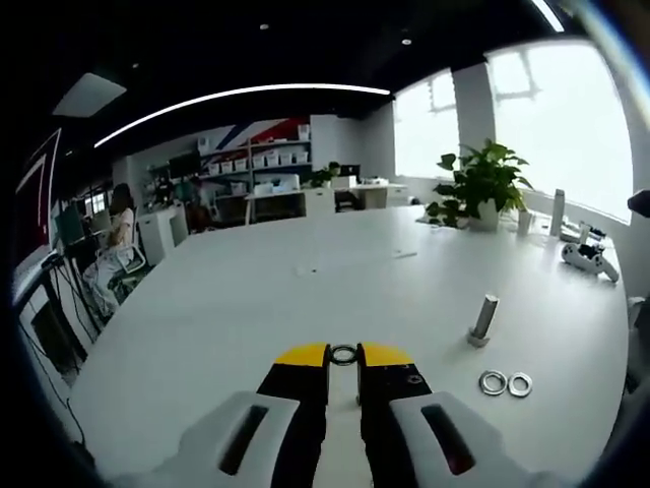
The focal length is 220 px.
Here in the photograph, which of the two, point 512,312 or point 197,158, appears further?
point 197,158

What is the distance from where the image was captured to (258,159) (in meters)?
4.342

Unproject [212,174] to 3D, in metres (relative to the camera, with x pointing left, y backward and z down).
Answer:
(2.886, -4.094, -1.673)

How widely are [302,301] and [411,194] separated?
12.739 ft

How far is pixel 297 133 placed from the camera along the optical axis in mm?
4525

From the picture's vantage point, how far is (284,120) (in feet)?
14.231

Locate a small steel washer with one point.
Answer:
[343, 353]

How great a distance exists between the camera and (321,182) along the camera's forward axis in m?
3.338

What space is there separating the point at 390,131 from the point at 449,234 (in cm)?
435.1

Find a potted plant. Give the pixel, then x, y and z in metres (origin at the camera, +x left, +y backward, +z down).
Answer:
[475,181], at (-0.471, -0.602, -0.226)

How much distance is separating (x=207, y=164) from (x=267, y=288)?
5.027 meters

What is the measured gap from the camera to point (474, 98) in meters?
1.943

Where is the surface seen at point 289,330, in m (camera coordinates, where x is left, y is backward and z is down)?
(0.064, -0.261, 0.109)

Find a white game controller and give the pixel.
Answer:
(587, 258)

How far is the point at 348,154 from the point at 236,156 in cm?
271.0

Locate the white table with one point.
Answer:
[254, 295]

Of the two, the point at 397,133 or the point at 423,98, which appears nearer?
the point at 423,98

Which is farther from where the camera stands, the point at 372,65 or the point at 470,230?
the point at 372,65

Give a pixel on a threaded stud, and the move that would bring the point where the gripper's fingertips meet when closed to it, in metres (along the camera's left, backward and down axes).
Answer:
(483, 319), offset (-0.168, -0.069, 0.032)

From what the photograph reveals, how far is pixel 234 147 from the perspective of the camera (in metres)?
4.080

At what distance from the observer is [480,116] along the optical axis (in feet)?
6.513

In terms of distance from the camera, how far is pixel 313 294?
0.350m
